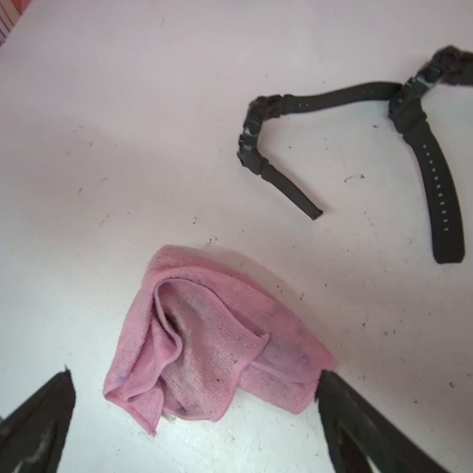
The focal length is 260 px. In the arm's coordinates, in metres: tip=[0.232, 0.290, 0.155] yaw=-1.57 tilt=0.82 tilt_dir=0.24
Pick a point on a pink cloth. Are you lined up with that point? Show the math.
Pink cloth: pixel (209, 337)
Spot straight below the gripper: (239, 357)
Offset right in the picture ≈ -0.022 m
Offset up in the picture ≈ 0.014 m
Picture right, in the arm's axes = (cos(yaw), sin(yaw)) = (cos(-1.57), sin(-1.57)) = (0.001, -1.000)
Picture up, in the arm's axes = (-sin(yaw), cos(yaw)) = (1.000, 0.001)
Move = offset right × picture right + offset up × picture up = -0.022 × (0.001, -1.000) + 0.014 × (1.000, 0.001) = (0.014, 0.022) m
Goal = tip + move = (0.232, 0.290) + (0.014, 0.022) = (0.246, 0.312) m
Length of the move = √(0.014² + 0.022²) = 0.026 m
Lined up (within 0.02 m)? 0.026 ≥ 0.02, so no
